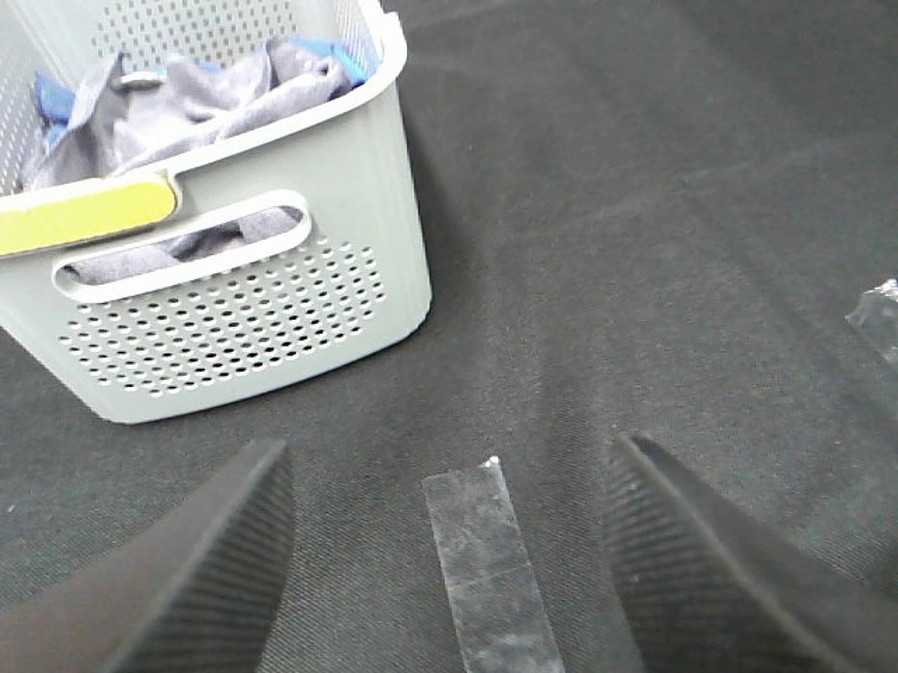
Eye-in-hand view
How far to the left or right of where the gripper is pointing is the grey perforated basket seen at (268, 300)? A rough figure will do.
9 centimetres left
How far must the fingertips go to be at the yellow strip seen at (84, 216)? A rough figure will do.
24 centimetres
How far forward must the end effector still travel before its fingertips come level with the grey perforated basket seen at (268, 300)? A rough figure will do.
25 centimetres
